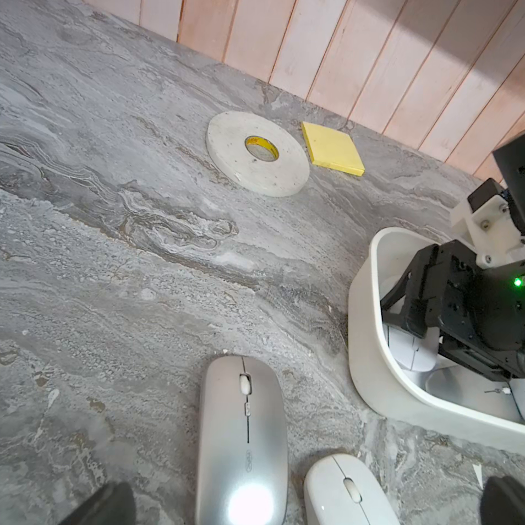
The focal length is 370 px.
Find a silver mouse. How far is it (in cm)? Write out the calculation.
Pixel: (241, 447)
Edge pixels: (198, 452), (288, 456)
Size in the image = sqrt((288 - 198)^2 + (456 - 452)^2) = 90 px
Actual size: about 5.3 cm
Depth = focal length * actual size / size in the image = 370 * 5.3 / 90 = 21.8 cm
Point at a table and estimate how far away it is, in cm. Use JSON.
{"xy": [18, 231], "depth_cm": 26.2}
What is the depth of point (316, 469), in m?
0.240
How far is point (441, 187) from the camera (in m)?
0.577
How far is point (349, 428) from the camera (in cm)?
28.3
